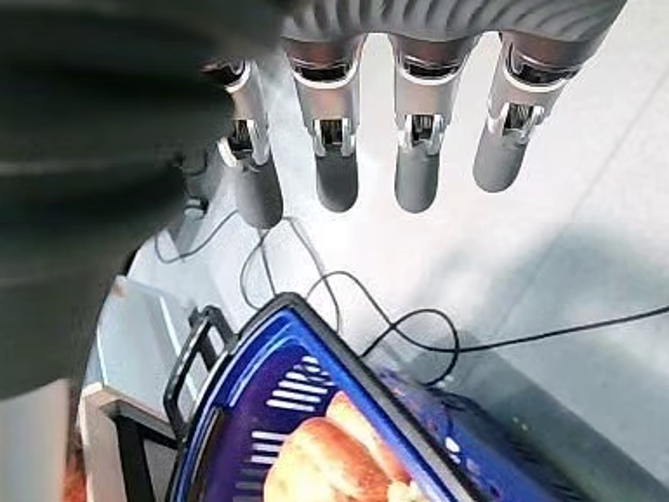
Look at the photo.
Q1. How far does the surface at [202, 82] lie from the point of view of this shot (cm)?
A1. roughly 6.9 cm

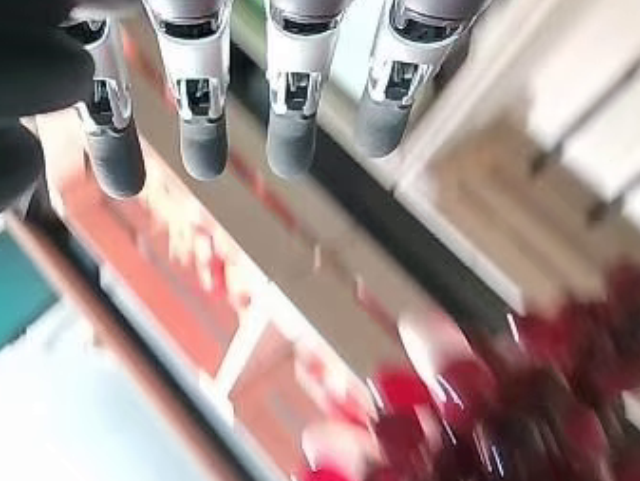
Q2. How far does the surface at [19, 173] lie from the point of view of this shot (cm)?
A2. roughly 6.7 cm

